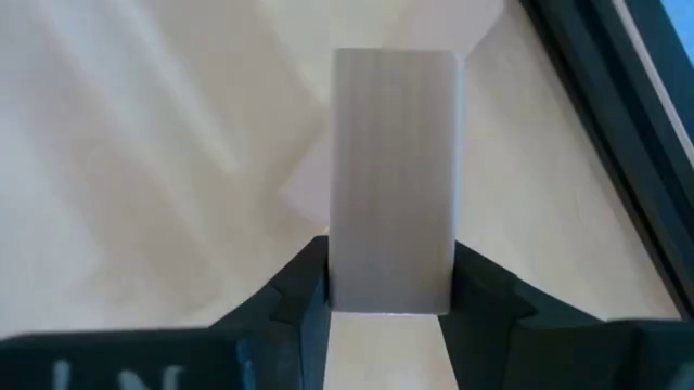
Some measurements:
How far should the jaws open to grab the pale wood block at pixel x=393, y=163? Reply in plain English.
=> Somewhere near 3.2 cm.
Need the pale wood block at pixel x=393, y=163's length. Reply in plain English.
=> Roughly 6.5 cm at its longest.
